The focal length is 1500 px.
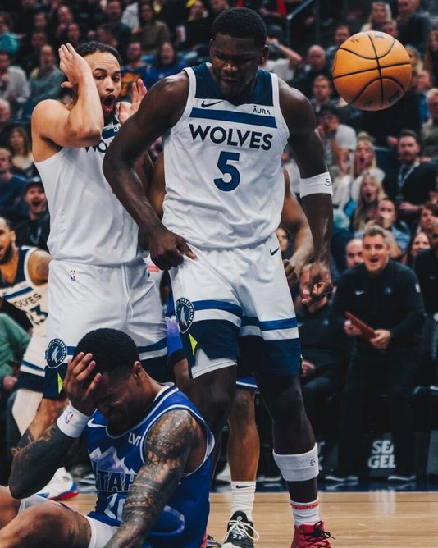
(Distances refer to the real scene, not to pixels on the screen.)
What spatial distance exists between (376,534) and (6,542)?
10.7 feet

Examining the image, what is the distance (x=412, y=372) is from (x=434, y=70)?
461 cm

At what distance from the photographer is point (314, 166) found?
630 cm

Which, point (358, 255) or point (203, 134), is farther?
point (358, 255)

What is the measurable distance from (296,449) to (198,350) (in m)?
0.60

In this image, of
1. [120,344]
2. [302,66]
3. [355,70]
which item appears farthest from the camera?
[302,66]

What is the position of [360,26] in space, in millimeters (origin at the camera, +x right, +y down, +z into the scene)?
(1633, -2856, 17248)

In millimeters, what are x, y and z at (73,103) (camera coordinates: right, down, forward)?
(-631, -738, 6519)

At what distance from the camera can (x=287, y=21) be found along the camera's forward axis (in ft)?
55.7

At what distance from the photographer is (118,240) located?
21.9ft

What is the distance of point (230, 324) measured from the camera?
19.3ft

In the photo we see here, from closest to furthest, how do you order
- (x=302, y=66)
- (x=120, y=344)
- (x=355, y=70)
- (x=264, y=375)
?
1. (x=120, y=344)
2. (x=264, y=375)
3. (x=355, y=70)
4. (x=302, y=66)

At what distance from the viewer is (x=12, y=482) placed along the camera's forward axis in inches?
195

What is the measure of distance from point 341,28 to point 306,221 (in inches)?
360

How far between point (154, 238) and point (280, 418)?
88 centimetres

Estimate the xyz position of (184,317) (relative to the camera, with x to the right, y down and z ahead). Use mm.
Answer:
(-137, 172, 5907)

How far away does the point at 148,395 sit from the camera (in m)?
4.87

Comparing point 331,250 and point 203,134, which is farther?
point 331,250

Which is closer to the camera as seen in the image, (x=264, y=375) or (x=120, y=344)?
(x=120, y=344)

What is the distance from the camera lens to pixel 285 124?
6070 millimetres

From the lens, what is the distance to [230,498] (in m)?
10.1

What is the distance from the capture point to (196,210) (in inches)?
236

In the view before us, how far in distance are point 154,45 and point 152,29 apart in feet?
0.67
